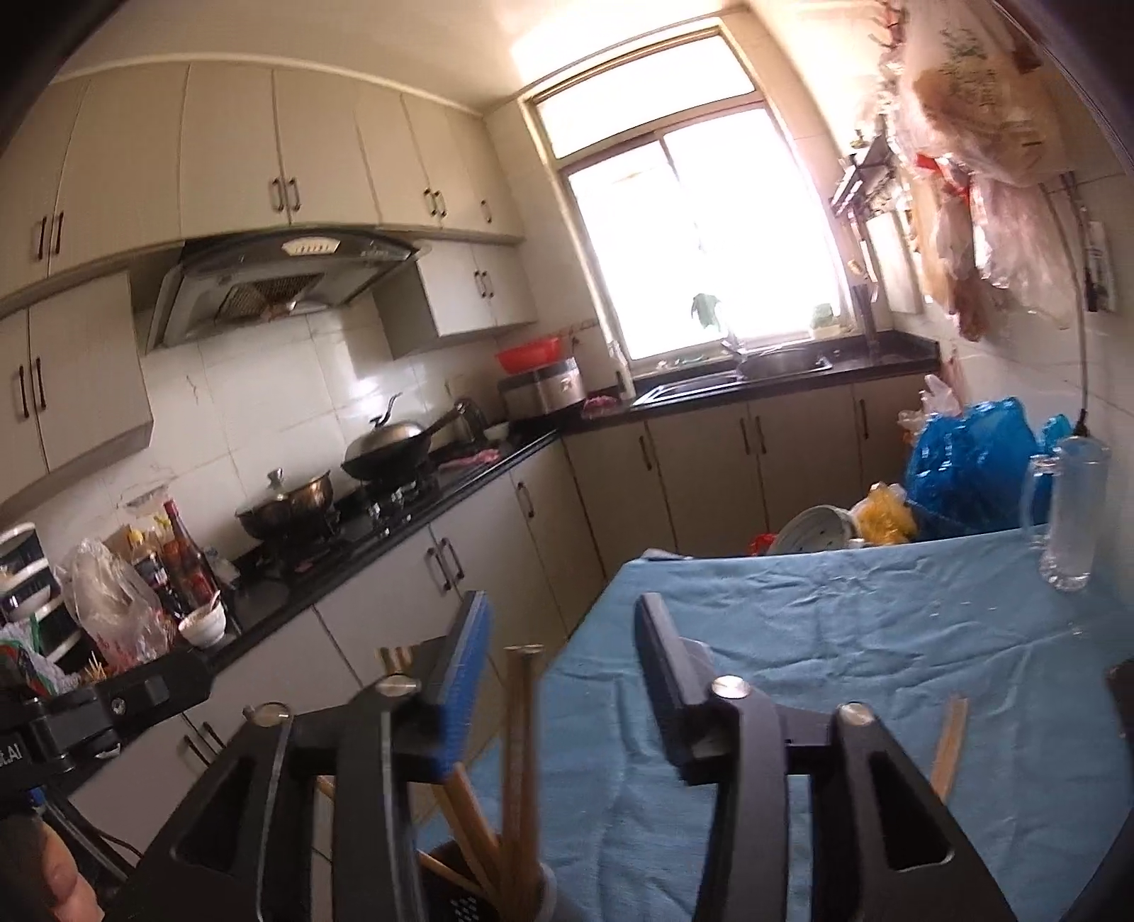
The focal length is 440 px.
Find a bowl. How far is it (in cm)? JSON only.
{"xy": [545, 350], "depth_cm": 193.9}
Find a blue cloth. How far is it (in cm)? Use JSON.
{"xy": [891, 628], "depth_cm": 32.5}
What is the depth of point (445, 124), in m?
1.472
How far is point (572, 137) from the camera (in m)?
1.713
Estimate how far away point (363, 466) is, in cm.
124.1
